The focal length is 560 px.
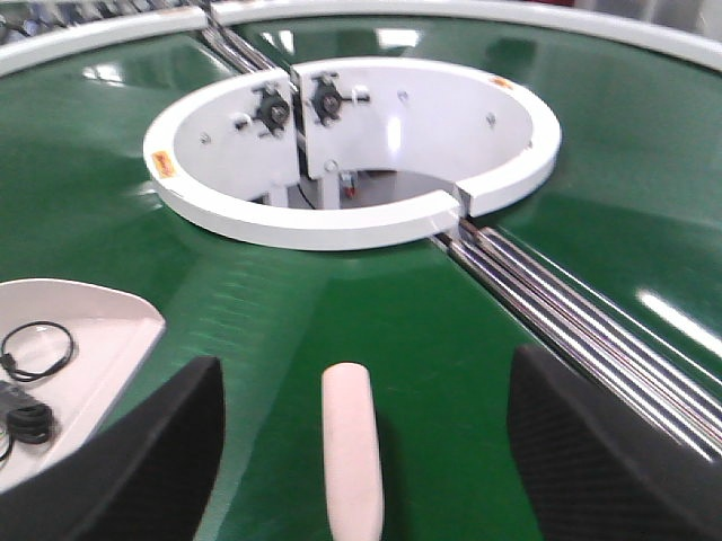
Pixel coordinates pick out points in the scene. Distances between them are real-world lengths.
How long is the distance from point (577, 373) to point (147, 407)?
489 millimetres

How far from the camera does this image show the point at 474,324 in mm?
575

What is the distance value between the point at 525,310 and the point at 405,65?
680 mm

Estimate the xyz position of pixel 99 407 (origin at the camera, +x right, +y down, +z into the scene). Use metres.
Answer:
(-0.229, 0.135, 0.491)

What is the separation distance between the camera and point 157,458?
83 mm

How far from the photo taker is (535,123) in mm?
877

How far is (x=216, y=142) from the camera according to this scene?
0.989 metres

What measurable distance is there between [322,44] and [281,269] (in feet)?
2.952

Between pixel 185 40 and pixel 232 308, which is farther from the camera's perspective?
pixel 185 40

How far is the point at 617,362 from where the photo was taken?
20.99 inches

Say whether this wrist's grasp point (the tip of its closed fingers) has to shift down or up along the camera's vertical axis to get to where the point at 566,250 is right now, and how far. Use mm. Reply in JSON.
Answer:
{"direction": "up", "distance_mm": 33}

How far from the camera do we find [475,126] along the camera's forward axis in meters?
1.069

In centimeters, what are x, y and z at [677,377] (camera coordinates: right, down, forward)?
(28.9, 11.4, 51.7)

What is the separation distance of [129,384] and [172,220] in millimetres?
275

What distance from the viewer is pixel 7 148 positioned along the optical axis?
91.1 centimetres

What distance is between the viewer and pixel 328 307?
0.596m

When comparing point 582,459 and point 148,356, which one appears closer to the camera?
point 582,459

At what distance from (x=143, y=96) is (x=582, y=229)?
84.3 cm

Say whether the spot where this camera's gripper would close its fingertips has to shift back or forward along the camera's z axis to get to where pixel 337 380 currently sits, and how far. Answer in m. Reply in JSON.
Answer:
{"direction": "forward", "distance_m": 0.326}

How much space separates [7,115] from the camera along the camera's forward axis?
1021 mm

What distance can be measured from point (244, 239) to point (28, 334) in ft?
0.804

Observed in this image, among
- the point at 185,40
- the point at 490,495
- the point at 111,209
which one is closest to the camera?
the point at 490,495

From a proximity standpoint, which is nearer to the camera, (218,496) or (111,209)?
(218,496)

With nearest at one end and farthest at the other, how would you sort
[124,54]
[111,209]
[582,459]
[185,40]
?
1. [582,459]
2. [111,209]
3. [124,54]
4. [185,40]

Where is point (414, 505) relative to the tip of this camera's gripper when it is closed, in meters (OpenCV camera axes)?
(0.039, 0.160, 0.301)

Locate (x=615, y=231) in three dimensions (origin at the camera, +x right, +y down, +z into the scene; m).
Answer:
(0.320, -0.027, 0.711)

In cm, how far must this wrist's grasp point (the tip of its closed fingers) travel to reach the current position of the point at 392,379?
40.8
